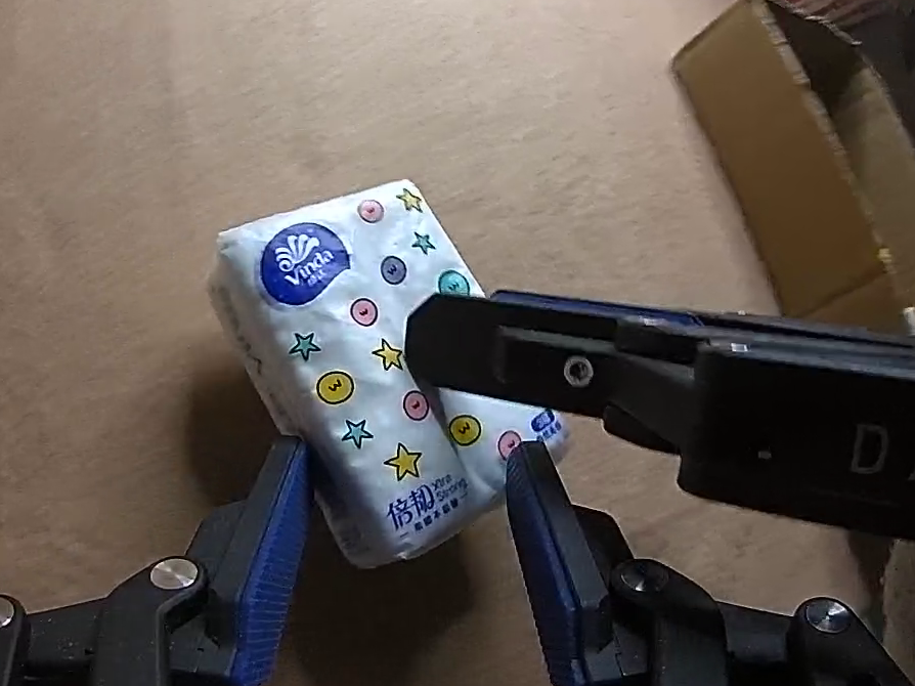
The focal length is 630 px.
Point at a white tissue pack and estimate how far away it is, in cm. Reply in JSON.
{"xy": [314, 289], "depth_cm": 11.8}
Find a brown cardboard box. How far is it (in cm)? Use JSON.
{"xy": [843, 211], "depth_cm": 22.2}
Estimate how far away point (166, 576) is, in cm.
7.5
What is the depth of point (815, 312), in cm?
24.2
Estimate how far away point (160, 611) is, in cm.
6.8
